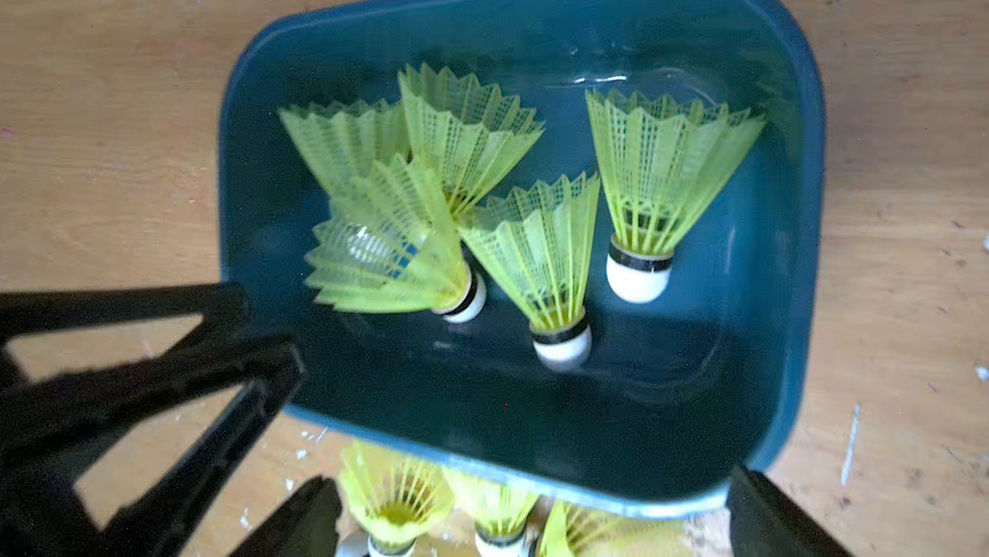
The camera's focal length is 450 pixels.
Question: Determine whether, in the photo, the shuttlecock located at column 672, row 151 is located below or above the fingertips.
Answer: Above.

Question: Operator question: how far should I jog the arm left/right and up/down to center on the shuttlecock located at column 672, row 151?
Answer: Right: 5.0 centimeters, up: 4.7 centimeters.

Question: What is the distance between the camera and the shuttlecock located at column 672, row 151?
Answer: 15.0 centimeters.

